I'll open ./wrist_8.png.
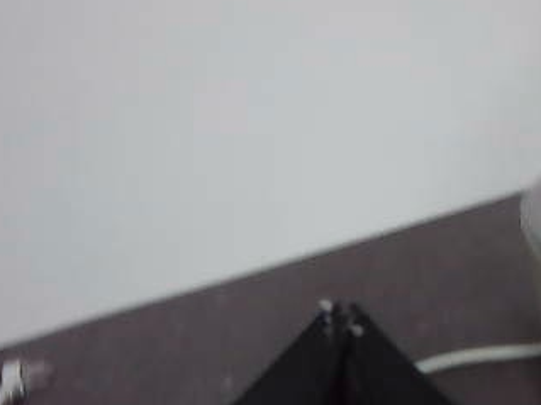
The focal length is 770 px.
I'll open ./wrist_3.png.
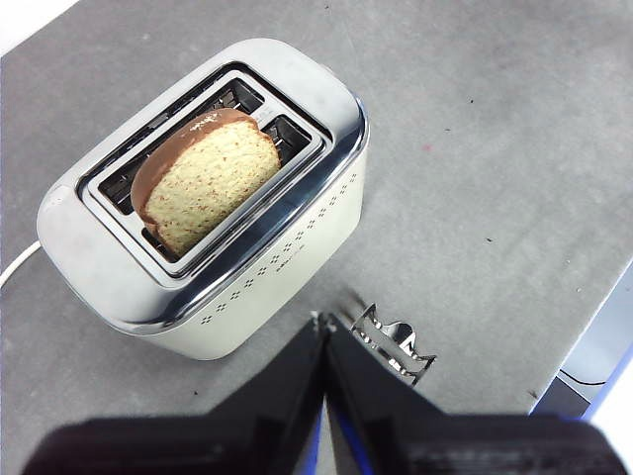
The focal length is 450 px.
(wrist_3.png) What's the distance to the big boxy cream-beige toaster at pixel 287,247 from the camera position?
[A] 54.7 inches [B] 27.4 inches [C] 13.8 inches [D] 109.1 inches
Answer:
C
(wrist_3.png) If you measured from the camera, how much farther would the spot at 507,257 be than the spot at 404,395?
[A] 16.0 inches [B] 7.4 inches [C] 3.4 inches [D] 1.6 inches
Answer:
A
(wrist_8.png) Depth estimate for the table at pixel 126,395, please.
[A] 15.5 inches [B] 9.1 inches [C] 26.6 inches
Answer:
C
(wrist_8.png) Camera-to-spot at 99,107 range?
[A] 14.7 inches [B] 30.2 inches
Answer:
B
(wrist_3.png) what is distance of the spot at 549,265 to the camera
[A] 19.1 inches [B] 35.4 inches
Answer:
A
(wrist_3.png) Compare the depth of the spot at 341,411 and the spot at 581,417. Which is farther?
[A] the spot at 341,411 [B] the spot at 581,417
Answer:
B
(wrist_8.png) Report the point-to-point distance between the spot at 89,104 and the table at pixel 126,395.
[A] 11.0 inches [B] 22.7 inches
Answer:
A
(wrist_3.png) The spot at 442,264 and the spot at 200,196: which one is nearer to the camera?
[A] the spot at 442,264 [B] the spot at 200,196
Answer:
B
